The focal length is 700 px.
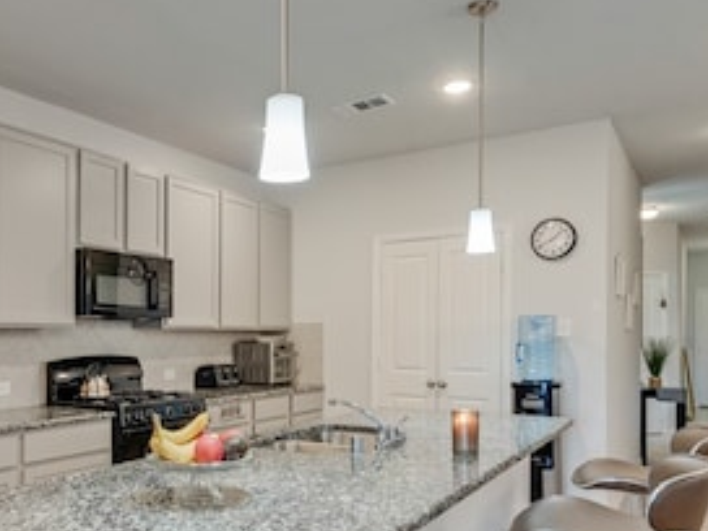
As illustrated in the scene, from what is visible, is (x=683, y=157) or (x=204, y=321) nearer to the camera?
(x=204, y=321)

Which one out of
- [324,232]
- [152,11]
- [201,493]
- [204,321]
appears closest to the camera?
[201,493]

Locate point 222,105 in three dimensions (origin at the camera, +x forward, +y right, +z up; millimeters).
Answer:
(4052, -785, 906)

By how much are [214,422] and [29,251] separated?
154 centimetres

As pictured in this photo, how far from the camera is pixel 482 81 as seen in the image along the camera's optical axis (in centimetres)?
397

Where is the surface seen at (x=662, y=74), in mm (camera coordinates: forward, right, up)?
(4071, 1497, 946)

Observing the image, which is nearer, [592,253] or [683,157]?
[592,253]

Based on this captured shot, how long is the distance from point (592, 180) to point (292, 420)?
2513mm

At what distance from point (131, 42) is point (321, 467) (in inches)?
84.9

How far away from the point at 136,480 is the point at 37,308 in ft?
6.47

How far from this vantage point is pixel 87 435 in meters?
3.20

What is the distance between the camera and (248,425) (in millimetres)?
4476

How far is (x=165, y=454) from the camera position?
69.2 inches

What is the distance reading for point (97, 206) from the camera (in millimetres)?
3828

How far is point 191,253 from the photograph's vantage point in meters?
4.58

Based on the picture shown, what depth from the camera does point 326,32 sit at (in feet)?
10.5

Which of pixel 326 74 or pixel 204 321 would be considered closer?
pixel 326 74

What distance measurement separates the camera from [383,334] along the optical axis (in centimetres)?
535

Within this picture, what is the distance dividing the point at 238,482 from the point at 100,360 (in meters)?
2.46

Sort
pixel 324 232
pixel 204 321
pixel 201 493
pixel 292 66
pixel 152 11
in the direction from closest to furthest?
pixel 201 493 < pixel 152 11 < pixel 292 66 < pixel 204 321 < pixel 324 232

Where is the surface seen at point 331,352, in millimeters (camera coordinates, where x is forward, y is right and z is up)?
(5514, -217, -692)

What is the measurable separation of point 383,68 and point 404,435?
1.90 m

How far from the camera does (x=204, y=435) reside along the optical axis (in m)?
1.86
